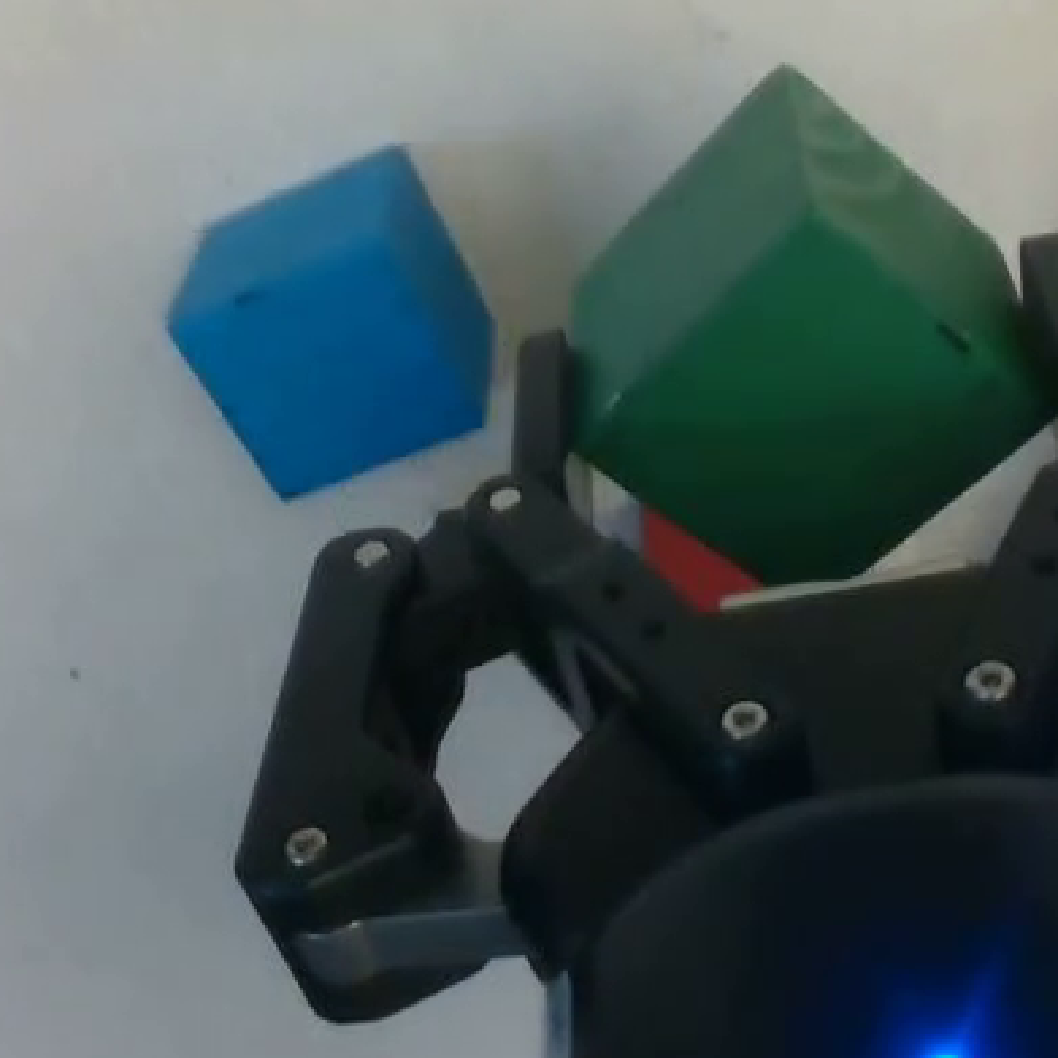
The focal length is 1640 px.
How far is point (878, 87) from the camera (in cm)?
35.3
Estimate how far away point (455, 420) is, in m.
0.34
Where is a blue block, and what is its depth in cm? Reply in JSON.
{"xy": [331, 320], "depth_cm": 33.1}
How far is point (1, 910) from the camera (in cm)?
50.8
